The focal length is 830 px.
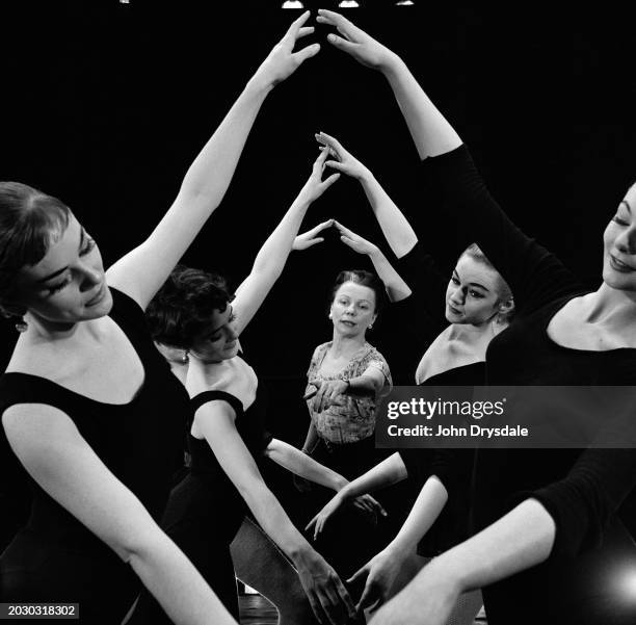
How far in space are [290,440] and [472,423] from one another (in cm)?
191

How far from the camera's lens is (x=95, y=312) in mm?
1235

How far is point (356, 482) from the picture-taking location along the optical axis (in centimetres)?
276

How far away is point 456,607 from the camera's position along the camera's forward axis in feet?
8.70

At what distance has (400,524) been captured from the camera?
3383 millimetres

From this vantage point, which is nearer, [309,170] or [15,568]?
[15,568]

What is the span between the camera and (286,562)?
8.46 feet

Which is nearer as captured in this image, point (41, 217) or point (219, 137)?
point (41, 217)

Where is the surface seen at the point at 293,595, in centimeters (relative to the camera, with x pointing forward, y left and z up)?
(252, 7, -85)

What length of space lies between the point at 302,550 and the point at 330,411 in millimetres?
1209

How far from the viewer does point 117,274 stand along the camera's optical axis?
1.44m

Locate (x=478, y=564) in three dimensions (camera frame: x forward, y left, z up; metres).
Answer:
(0.91, -0.18, -0.28)

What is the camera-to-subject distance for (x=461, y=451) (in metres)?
2.50

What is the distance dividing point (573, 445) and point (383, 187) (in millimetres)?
2994

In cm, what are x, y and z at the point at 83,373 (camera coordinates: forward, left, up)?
(126, 35, -9)

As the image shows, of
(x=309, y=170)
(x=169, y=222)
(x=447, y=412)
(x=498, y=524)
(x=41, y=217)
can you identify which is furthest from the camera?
(x=309, y=170)

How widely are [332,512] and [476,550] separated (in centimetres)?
186

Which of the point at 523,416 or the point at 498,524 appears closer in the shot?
the point at 498,524

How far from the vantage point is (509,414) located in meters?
1.42

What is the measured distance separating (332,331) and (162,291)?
7.59 feet

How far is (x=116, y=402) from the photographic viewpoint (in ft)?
4.24

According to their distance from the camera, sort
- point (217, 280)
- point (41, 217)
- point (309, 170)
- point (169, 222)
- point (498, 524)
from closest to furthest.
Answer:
point (498, 524) < point (41, 217) < point (169, 222) < point (217, 280) < point (309, 170)

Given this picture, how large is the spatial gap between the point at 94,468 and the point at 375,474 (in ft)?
5.85
